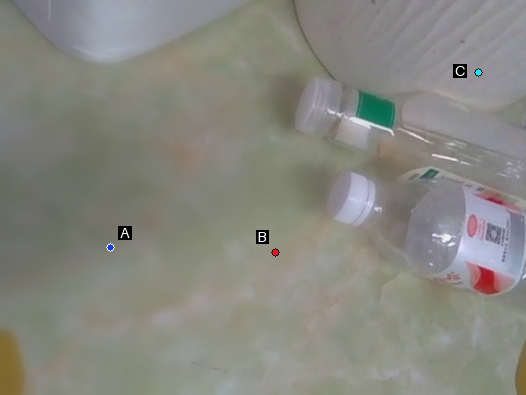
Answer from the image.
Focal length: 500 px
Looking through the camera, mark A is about 11.3 inches away.
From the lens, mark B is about 12.7 inches away.
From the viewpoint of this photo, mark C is 12.2 inches away.
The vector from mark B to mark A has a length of 4.0 inches.
